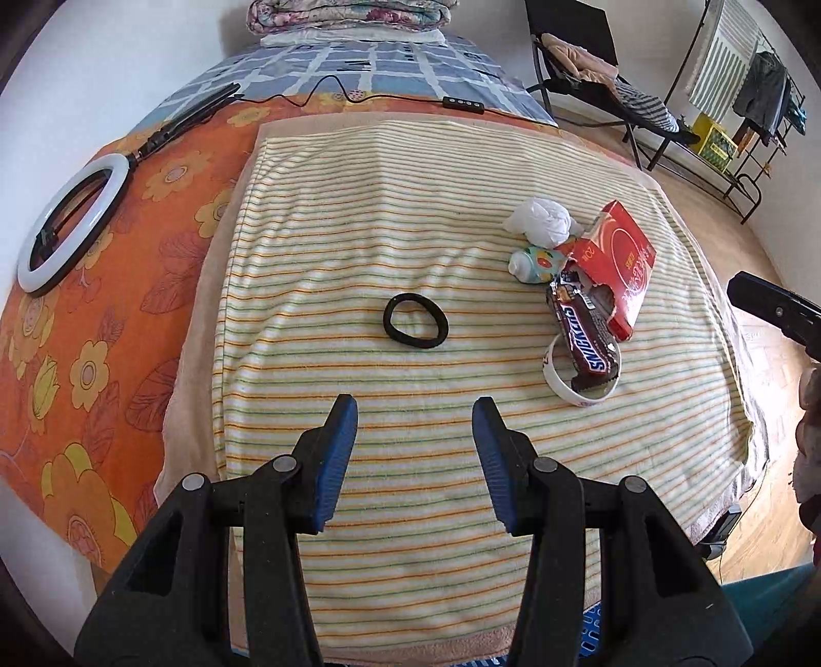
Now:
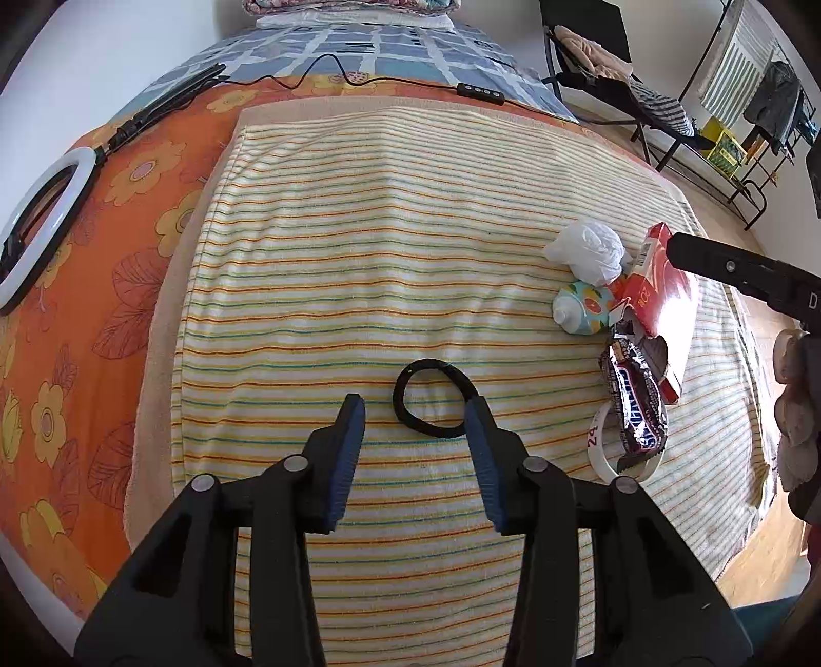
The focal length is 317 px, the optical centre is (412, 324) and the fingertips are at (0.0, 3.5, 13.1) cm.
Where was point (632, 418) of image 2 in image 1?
[579, 344]
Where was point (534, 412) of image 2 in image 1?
[494, 338]
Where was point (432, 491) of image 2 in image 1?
[412, 388]
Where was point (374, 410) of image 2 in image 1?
[369, 328]
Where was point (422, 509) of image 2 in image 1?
[405, 402]
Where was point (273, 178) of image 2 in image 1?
[292, 178]
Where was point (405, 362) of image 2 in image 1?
[392, 296]
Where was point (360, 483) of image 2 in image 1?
[358, 389]
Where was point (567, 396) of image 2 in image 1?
[523, 329]
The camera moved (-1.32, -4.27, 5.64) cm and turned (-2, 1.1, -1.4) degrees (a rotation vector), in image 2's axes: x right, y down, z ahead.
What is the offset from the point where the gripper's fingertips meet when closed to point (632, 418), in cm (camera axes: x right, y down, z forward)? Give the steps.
Same point in image 1: (579, 344)
Lens distortion: too large to triangulate
Estimated depth ~ 13.9 cm
Right of the camera ~ 12.2 cm
Down from the camera ~ 5.2 cm
Offset = (right, down, depth) - fingertips = (12.2, 5.2, 13.9) - (0.0, 3.5, 13.1) = (12.2, 1.7, 0.8) cm
Between the fingers? no
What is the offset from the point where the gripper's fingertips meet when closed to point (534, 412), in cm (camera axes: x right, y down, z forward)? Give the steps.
Same point in image 1: (494, 338)
Lens distortion: too large to triangulate
Estimated depth ~ 15.0 cm
Right of the camera ~ 6.3 cm
Down from the camera ~ 4.5 cm
Offset = (right, down, depth) - fingertips = (6.3, 4.5, 15.0) - (0.0, 3.5, 13.1) = (6.3, 1.0, 1.9) cm
Between the fingers? no
